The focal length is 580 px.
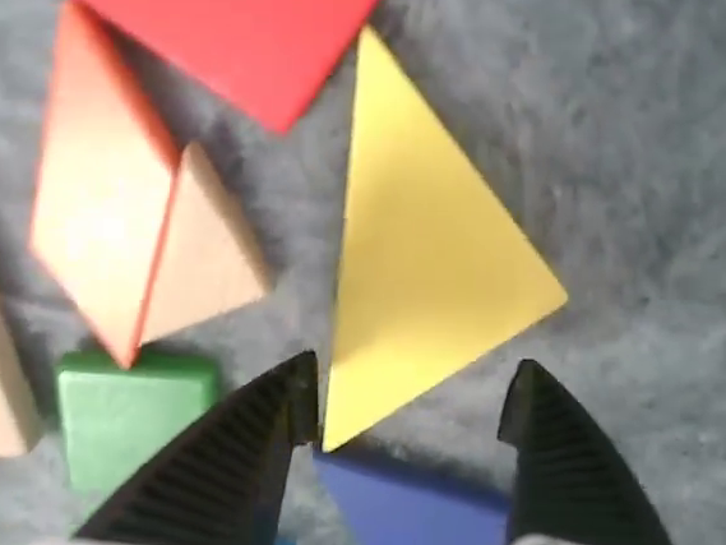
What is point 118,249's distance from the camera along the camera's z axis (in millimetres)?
118

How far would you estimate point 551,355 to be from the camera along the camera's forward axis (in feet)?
0.448

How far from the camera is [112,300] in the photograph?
121 millimetres

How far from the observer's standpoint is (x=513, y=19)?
0.349 feet

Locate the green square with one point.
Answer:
(130,407)

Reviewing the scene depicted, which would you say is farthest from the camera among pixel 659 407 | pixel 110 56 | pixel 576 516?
pixel 659 407

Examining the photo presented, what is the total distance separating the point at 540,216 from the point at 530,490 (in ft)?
0.189

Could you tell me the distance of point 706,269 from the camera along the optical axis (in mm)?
126

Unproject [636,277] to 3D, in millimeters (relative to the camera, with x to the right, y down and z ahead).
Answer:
(59, 1, 127)

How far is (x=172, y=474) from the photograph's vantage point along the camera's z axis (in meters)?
0.088

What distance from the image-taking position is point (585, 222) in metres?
0.122

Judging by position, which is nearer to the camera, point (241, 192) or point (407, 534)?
point (241, 192)

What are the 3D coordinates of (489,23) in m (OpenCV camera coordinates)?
(0.023, -0.045, 0.107)

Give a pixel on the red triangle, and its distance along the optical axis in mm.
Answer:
(237, 26), 100 mm

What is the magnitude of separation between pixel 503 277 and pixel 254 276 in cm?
5.1

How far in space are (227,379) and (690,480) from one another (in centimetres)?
12.0

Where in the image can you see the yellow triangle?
[425, 266]

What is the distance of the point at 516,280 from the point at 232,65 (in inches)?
2.70

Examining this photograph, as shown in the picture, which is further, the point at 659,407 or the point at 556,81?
the point at 659,407

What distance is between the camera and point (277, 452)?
10.2 centimetres
